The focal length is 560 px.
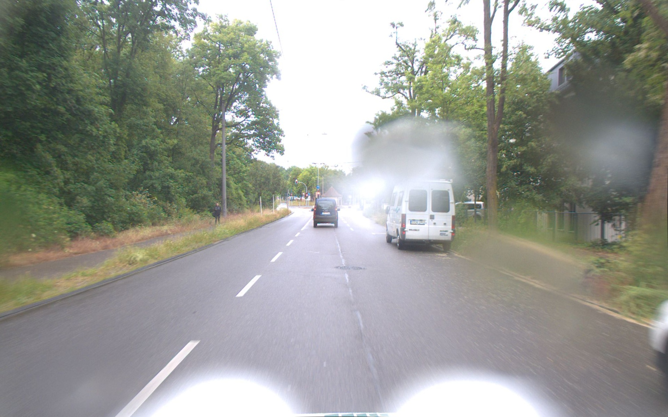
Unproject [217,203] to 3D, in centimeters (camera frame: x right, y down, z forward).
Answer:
(-1185, -13, 5484)

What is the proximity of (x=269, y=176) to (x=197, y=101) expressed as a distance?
55.3 feet

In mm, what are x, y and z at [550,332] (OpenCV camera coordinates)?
(2692, 1541, 7153)

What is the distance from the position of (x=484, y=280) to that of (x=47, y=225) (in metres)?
14.6

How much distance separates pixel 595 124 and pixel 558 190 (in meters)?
11.4

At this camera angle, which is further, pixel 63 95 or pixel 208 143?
pixel 208 143

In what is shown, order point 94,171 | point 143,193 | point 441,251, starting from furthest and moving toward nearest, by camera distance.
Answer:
point 143,193 → point 94,171 → point 441,251

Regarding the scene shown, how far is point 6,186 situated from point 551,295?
685 inches

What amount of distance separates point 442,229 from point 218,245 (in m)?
8.73

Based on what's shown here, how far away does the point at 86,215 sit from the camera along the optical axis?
1098 inches

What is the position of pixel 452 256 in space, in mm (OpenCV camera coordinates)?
(3587, 1570, 17855)

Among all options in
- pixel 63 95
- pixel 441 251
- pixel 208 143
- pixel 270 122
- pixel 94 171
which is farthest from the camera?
pixel 208 143

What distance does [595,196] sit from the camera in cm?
1917

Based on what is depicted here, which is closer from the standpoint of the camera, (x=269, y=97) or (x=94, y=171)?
(x=94, y=171)

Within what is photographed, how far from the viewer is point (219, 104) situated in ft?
188

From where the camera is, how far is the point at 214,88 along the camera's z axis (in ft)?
182

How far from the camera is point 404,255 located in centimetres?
1760

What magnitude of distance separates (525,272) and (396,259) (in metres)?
4.01

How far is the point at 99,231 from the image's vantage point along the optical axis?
2581cm

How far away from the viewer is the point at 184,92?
50.2 m

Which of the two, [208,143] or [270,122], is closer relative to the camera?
[270,122]

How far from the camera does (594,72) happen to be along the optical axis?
17691 mm

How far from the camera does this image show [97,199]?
93.2ft
